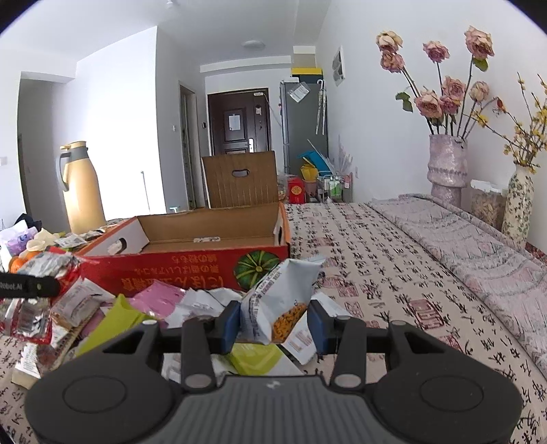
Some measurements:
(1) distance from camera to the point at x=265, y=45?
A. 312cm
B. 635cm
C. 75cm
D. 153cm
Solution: A.
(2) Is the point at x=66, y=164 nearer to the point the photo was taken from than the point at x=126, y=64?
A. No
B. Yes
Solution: B.
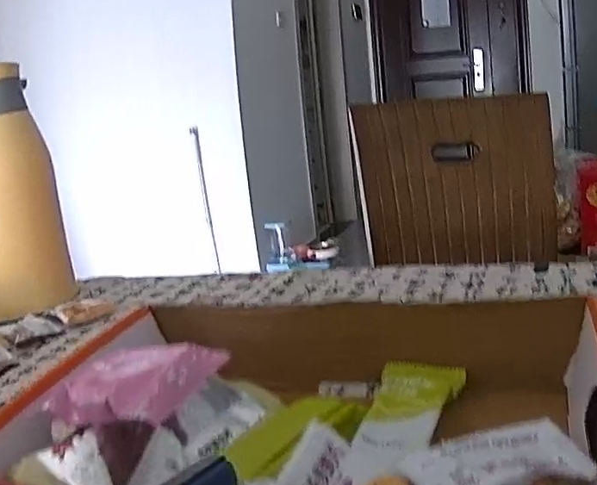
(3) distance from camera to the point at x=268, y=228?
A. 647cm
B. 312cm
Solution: B.
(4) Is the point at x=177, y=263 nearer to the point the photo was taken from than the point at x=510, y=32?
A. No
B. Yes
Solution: B.
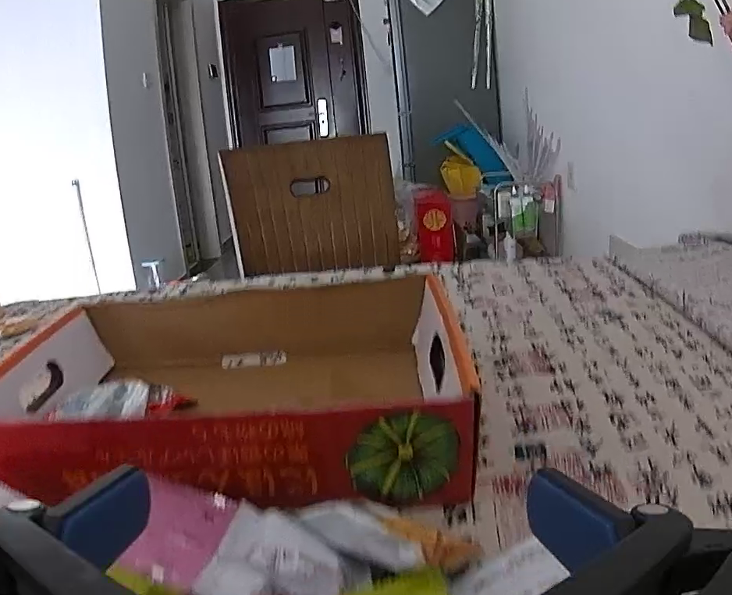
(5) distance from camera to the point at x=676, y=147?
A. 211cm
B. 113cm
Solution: B.
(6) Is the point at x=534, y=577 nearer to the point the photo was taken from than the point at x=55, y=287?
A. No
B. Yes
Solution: B.
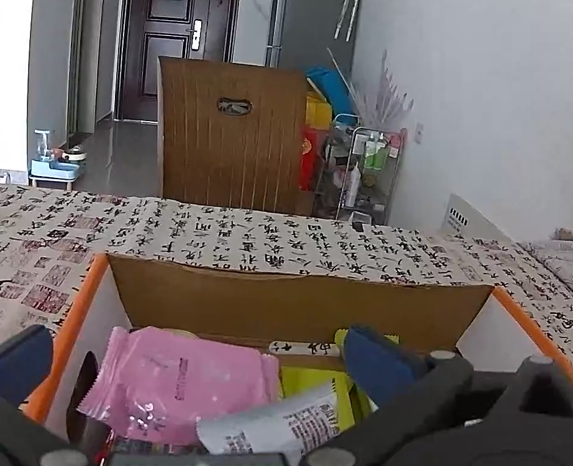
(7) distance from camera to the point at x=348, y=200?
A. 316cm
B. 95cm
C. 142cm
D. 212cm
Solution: D.
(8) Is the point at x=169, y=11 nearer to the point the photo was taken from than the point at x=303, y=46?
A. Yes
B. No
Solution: B.
